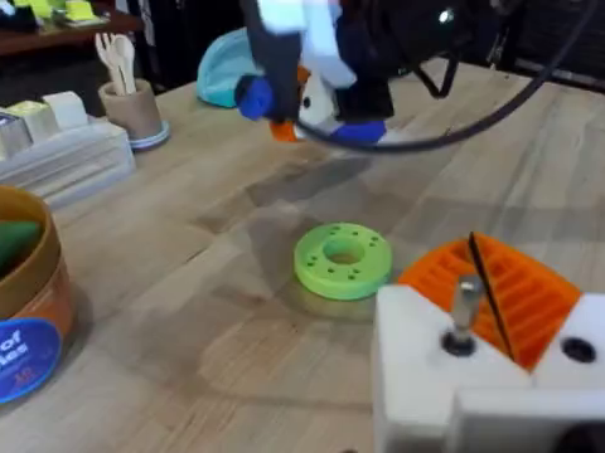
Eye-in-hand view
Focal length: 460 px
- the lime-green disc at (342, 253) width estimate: 8 centimetres
